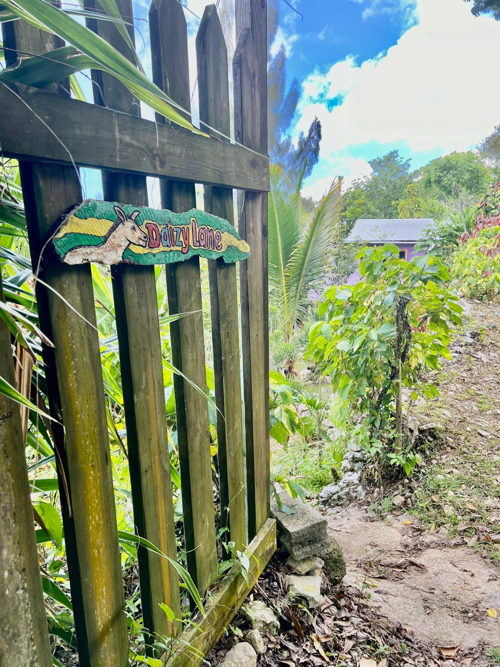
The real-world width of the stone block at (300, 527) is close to 0.2 metres.
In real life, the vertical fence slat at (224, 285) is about 1.9 metres long.
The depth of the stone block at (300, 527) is 2.2 metres.
